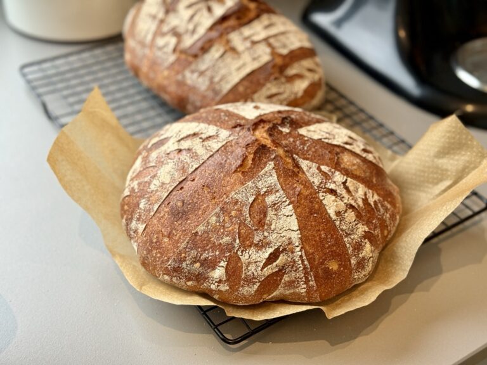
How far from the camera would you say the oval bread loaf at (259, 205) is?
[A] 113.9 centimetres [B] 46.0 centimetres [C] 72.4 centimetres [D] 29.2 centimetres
[C] 72.4 centimetres
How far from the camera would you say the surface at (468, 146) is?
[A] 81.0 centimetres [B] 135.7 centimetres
[A] 81.0 centimetres
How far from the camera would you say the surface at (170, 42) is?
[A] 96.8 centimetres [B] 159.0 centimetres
[A] 96.8 centimetres
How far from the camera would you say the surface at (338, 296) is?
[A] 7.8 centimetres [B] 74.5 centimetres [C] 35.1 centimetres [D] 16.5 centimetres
[B] 74.5 centimetres
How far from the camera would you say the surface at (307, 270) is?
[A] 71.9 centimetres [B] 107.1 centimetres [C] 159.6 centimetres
[A] 71.9 centimetres
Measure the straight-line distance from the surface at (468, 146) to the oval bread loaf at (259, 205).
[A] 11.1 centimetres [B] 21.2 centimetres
[B] 21.2 centimetres
